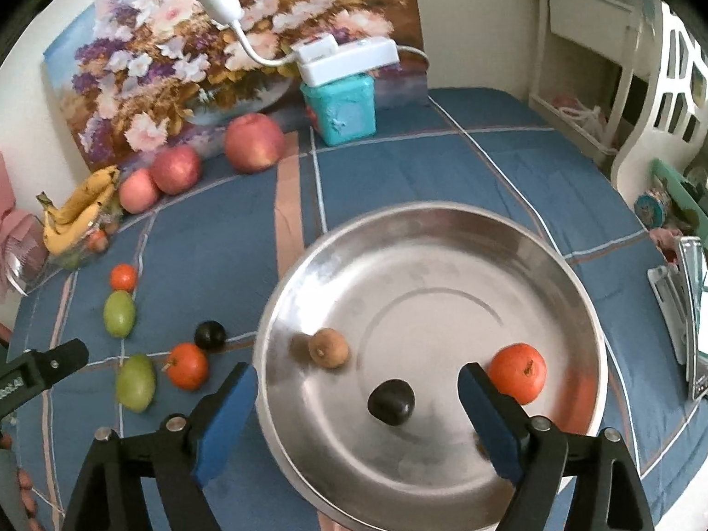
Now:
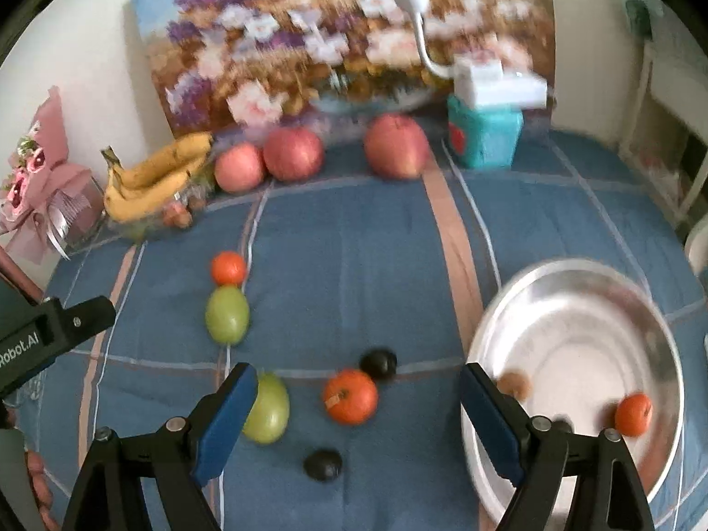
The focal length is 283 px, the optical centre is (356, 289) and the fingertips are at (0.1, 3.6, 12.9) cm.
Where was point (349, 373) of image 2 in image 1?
[179, 345]
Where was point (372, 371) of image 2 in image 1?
[200, 343]
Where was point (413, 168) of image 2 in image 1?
[265, 157]
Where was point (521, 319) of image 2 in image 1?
[341, 276]
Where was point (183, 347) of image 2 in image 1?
[99, 347]
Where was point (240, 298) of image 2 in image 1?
[126, 299]
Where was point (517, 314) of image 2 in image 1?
[336, 272]
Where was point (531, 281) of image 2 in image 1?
[343, 233]
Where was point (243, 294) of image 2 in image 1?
[133, 296]
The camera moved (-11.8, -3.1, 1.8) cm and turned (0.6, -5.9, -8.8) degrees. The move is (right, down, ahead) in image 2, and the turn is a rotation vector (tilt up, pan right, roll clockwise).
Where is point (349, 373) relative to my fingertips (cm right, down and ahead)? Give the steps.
In image 1: (179, 345)
Lens distortion: too large to triangulate
Estimated depth ≈ 18.3 cm
Right of the camera ≈ -0.5 cm
Down from the camera ≈ 5.6 cm
Offset = (right, down, depth) − fingertips = (-0.5, 5.6, 18.3) − (0.1, 3.6, 12.9) = (-0.6, 2.0, 5.4) cm
Would the fingertips close on that exact spot? no
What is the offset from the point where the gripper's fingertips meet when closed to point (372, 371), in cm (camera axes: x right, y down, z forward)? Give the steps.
In image 1: (200, 343)
Lens distortion: too large to triangulate
Estimated depth ≈ 18.8 cm
Right of the camera ≈ 1.1 cm
Down from the camera ≈ 5.6 cm
Offset = (right, down, depth) − fingertips = (1.1, 5.6, 18.8) − (0.1, 3.6, 12.9) = (1.0, 2.0, 5.9) cm
Would the fingertips close on that exact spot? no
